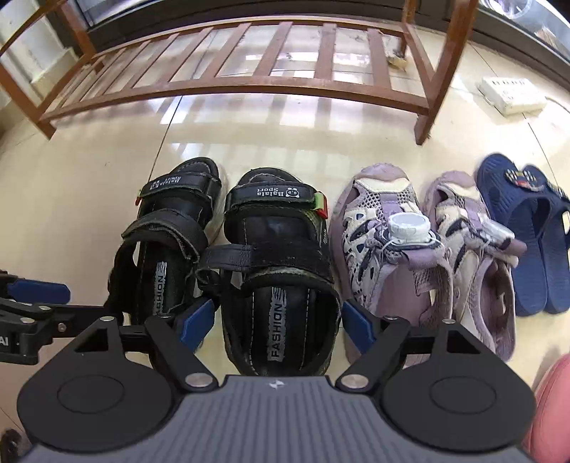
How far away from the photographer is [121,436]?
33 mm

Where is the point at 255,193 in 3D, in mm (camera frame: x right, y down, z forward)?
(-19, -35, 194)

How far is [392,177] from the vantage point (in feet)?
0.675

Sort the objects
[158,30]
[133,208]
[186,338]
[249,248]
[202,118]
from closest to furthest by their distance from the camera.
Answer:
[186,338] < [249,248] < [133,208] < [202,118] < [158,30]

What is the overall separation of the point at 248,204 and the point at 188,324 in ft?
0.387

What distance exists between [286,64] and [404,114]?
7.61 inches

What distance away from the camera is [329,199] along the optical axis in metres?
0.250

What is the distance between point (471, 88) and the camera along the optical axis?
0.311m

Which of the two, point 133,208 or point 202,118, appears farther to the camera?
point 202,118

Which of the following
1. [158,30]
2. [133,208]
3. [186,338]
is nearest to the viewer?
[186,338]

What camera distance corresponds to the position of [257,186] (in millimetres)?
197

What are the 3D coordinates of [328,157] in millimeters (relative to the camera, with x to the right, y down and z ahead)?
(50, -88, 268)

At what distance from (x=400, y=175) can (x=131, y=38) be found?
706 mm

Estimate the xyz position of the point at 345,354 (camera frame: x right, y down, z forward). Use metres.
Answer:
(0.053, 0.094, 0.199)

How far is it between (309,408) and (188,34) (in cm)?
63.7

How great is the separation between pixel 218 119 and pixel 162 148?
0.081 metres

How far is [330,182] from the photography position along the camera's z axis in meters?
0.258

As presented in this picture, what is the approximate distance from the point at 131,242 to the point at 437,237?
0.201 m

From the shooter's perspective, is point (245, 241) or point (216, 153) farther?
point (216, 153)

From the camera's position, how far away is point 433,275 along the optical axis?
0.174 m

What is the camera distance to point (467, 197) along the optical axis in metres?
0.193

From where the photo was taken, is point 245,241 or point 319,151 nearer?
point 245,241

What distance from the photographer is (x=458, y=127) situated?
27.8 centimetres
